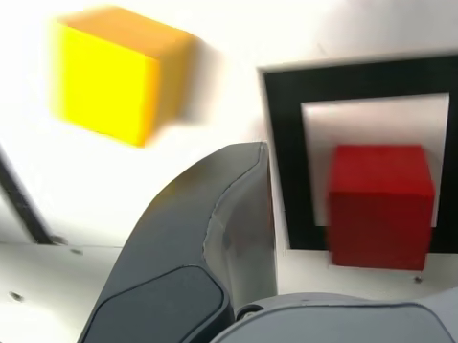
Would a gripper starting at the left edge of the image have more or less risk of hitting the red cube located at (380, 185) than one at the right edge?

less

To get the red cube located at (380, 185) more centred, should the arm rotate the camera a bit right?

yes

